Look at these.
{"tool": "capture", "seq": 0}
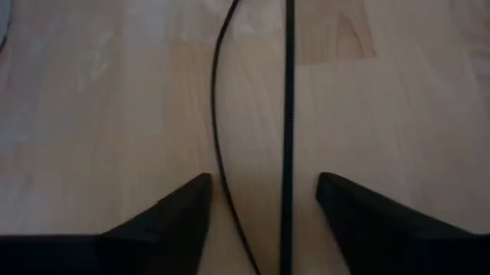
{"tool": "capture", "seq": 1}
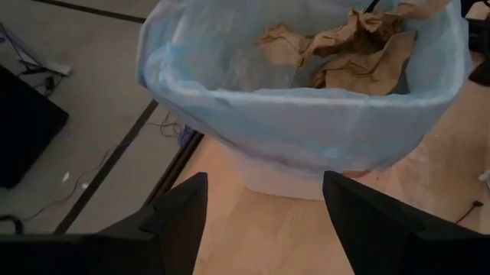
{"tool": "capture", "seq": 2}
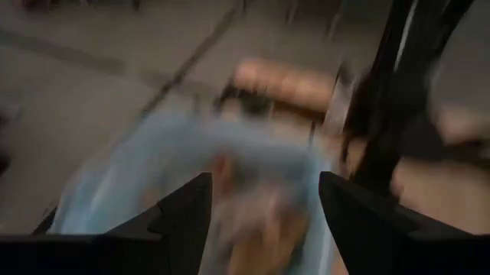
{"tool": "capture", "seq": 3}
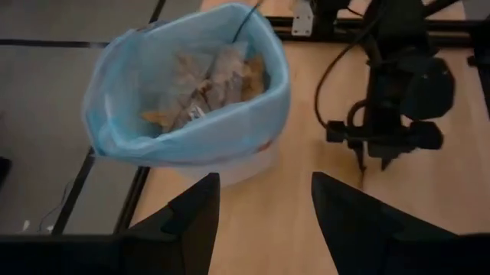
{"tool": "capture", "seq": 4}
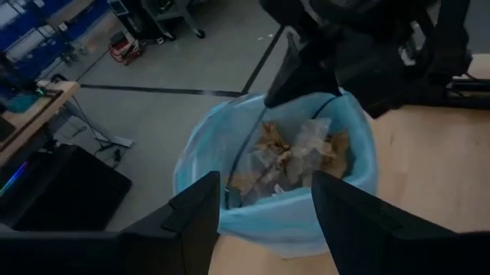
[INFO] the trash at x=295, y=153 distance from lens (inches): 13.9
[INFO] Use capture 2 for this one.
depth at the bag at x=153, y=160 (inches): 12.4
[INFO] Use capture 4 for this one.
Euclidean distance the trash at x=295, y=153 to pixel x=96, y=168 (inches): 76.1
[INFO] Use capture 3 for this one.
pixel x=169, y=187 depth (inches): 21.8
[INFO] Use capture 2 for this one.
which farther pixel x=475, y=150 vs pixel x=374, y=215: pixel x=475, y=150
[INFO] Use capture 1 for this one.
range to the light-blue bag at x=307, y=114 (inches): 6.7
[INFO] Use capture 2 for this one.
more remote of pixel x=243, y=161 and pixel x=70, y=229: pixel x=243, y=161
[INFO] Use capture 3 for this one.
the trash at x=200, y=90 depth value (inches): 13.8
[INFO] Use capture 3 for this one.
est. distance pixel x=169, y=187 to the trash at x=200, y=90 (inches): 11.5
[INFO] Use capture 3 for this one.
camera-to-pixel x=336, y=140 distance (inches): 17.5
